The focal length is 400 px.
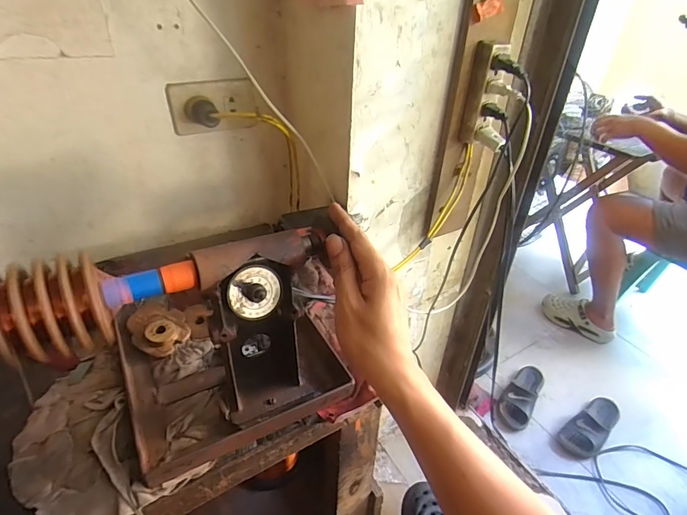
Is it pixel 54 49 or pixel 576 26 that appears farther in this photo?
pixel 576 26

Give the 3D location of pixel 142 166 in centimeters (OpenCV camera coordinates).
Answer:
(-28.9, -13.3, 60.4)

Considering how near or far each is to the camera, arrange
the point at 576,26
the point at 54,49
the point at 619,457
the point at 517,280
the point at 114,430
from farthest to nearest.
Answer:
the point at 517,280 > the point at 619,457 > the point at 576,26 > the point at 54,49 > the point at 114,430

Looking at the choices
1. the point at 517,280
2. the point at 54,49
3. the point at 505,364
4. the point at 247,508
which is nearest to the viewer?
the point at 54,49

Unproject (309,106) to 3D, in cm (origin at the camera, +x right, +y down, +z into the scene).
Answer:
(-4.8, -22.1, 59.2)

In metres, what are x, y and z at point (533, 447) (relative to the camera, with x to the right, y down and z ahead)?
(0.581, 0.578, 1.189)

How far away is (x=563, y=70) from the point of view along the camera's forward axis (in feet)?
1.89

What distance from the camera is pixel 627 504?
1044 mm

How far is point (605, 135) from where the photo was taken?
4.429ft

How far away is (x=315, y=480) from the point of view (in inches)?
32.27

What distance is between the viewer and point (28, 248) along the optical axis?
0.59m

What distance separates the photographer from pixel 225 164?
65.4cm

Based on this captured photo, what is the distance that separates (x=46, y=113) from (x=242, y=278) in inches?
14.55

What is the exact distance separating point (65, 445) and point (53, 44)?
1.423 ft

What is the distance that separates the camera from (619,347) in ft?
5.08

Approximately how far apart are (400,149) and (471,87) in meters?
0.13

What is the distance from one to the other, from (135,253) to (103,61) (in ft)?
0.89

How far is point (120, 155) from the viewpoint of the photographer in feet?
1.91

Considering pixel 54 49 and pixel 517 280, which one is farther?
pixel 517 280

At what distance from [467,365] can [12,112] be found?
94.5 centimetres

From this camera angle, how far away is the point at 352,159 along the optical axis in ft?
1.74

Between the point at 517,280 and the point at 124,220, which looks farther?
the point at 517,280

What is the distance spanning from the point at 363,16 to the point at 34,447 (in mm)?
533
